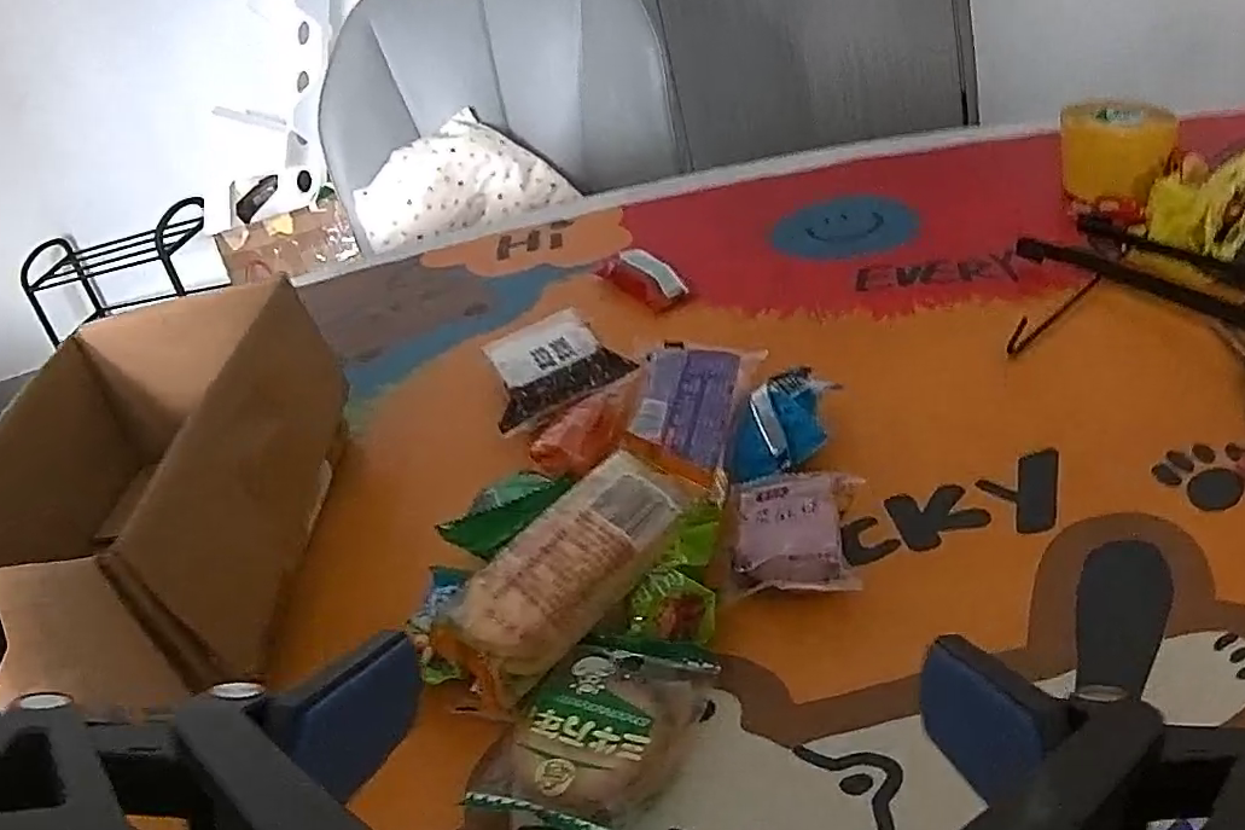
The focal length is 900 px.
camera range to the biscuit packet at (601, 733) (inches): 10
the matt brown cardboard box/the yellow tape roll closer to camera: matt brown cardboard box
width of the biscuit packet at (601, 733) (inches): 2
